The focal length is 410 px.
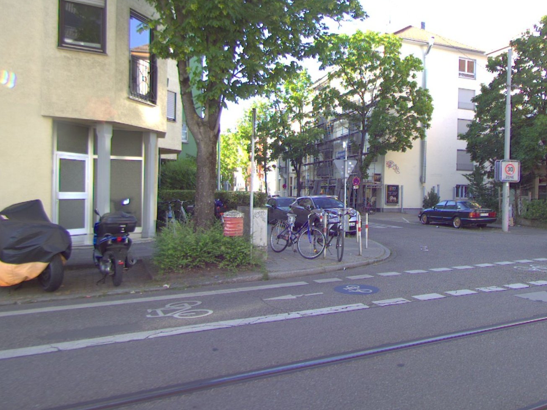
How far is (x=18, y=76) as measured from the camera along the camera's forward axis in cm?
961

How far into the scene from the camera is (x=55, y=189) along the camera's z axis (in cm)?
1169

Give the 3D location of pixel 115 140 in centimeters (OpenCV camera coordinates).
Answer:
(-460, -184, 1268)

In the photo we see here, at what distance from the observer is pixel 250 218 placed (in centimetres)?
879

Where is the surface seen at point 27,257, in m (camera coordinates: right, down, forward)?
(-3.53, 0.73, 6.44)

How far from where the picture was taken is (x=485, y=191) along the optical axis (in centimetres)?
2346

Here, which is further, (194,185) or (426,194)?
(426,194)

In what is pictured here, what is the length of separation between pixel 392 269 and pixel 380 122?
22934 mm

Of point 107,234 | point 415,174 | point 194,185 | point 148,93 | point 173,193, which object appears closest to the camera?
point 107,234

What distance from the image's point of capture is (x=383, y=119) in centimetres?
2918

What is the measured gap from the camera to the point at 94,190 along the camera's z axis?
10.3 metres

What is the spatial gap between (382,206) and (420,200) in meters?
3.80

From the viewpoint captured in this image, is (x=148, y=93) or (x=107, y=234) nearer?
(x=107, y=234)

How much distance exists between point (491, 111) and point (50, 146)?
66.6ft

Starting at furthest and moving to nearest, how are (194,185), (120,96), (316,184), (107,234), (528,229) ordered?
(316,184), (528,229), (120,96), (194,185), (107,234)

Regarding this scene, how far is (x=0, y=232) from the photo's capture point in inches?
250

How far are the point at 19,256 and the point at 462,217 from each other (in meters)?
18.3

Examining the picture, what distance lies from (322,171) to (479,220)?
25.8 meters

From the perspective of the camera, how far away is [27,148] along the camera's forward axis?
9.71 metres

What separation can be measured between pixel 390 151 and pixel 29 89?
95.9 feet

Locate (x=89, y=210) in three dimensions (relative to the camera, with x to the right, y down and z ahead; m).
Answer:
(-5.22, 0.15, 12.52)

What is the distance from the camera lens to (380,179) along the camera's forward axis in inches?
1359

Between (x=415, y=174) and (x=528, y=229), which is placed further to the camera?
(x=415, y=174)
